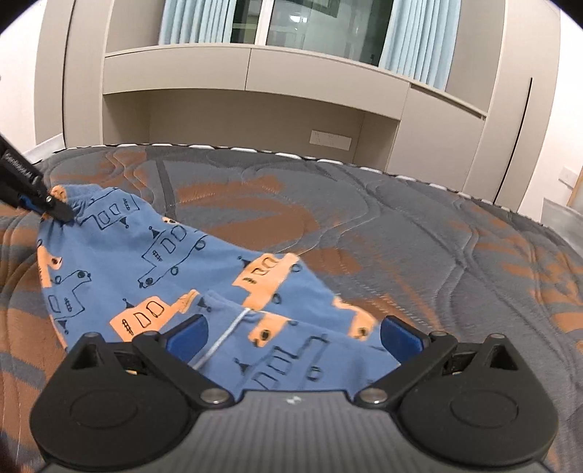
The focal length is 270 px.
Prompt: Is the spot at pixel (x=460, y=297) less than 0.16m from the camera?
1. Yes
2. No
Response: 2

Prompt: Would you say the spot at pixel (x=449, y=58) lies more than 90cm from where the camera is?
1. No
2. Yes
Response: 2

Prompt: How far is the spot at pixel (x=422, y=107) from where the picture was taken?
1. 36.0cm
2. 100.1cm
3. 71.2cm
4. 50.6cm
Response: 2

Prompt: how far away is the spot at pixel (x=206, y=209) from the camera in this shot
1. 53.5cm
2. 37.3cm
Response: 2

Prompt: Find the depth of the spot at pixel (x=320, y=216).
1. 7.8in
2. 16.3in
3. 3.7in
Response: 2

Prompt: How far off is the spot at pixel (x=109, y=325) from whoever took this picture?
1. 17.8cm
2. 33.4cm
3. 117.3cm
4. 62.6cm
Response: 1

